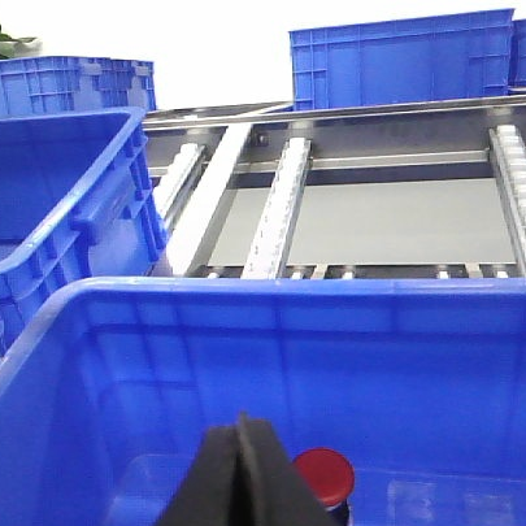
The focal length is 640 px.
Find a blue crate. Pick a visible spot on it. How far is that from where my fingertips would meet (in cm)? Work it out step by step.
Where the fingertips would meet: pixel (242, 472), depth ≈ 11.7 cm
Blue crate: pixel (444, 57), depth ≈ 130.2 cm
Forward = object depth - fingertip depth = 130.2 - 11.7 = 118.5 cm
Right of the fingertips ≈ 43.9 cm
Down from the fingertips ≈ -51.5 cm
Distance = √(forward² + right² + down²) = √(118.5² + 43.9² + (-51.5)²) = 136.5 cm
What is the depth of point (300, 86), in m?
1.38
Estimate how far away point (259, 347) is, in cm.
41.1
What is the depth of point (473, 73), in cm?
130.0
